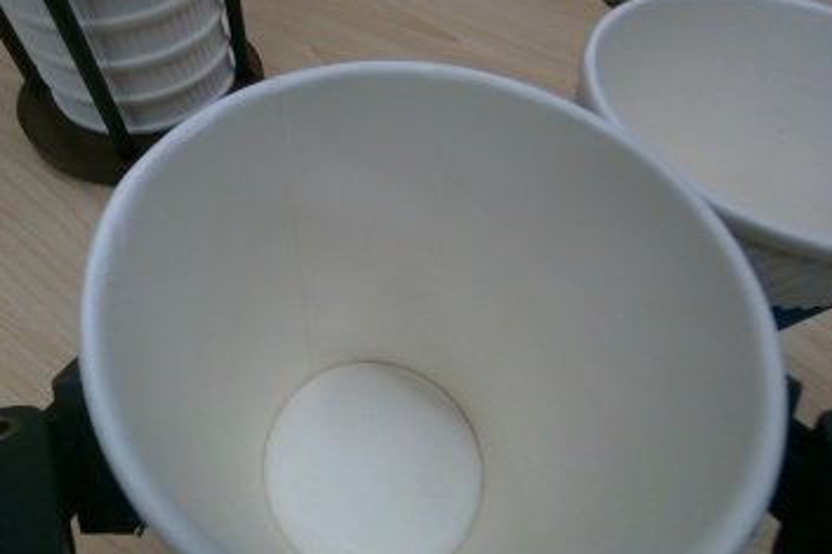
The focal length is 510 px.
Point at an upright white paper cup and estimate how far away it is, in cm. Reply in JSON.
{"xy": [413, 347], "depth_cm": 13.2}
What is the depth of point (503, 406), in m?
0.112
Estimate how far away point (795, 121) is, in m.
0.130
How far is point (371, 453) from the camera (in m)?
0.127
